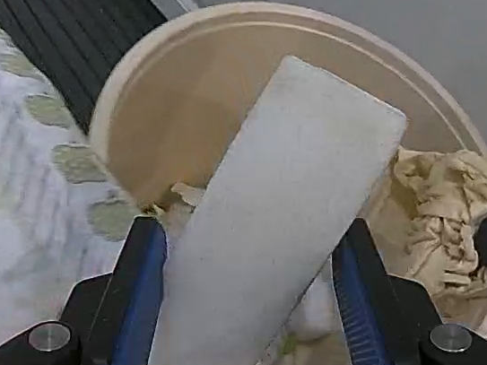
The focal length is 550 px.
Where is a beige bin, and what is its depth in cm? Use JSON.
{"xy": [173, 106], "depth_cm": 38.2}
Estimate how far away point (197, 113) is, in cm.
41.5
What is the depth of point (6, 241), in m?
0.16
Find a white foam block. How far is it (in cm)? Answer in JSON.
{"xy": [312, 146], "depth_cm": 10.8}
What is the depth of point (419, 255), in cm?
15.7
